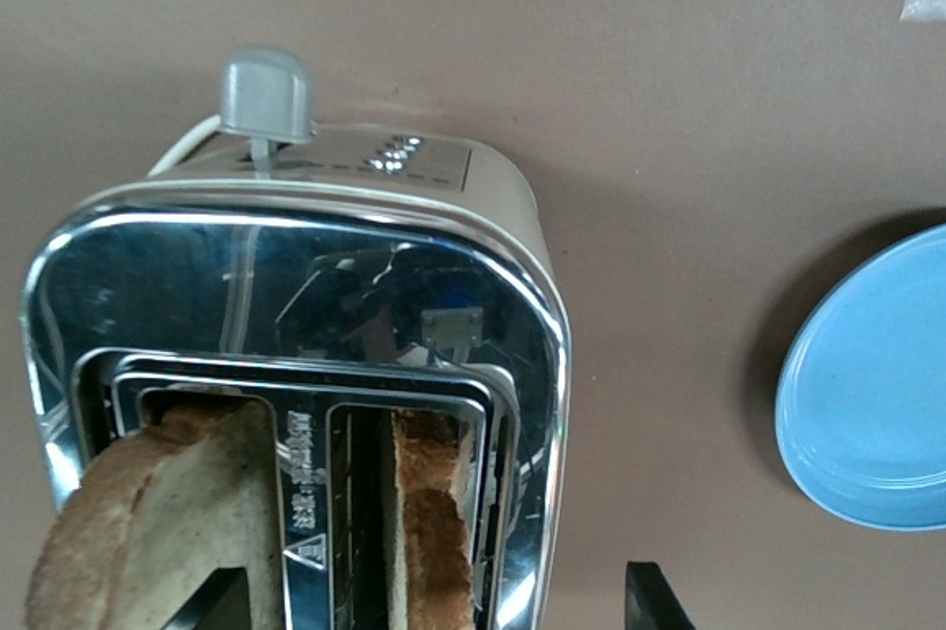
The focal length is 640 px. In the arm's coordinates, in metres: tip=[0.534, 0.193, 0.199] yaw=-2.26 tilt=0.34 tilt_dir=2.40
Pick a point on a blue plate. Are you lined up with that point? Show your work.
Blue plate: at (889, 390)
Spot straight below the gripper: (441, 579)
Error right in the image ≈ 0.248 m
Error up in the image ≈ -0.060 m (measured in the arm's xy plane; from this camera angle, the point appears above the landing spot)
Image right, in the arm's axes = (cos(yaw), sin(yaw)) = (cos(-2.26), sin(-2.26)) = (-0.636, -0.772)
Image up, in the arm's axes = (-sin(yaw), cos(yaw)) = (0.772, -0.636)
Move = error right × image right + error up × image up = 0.248 × (-0.636, -0.772) + (-0.060) × (0.772, -0.636) = (-0.204, -0.153) m
Goal = tip + move = (0.534, 0.193) + (-0.204, -0.153) = (0.330, 0.040) m
Length of the move = √((-0.204)² + (-0.153)²) = 0.255 m
Lined up (within 0.02 m)? 0.255 ≥ 0.02, so no
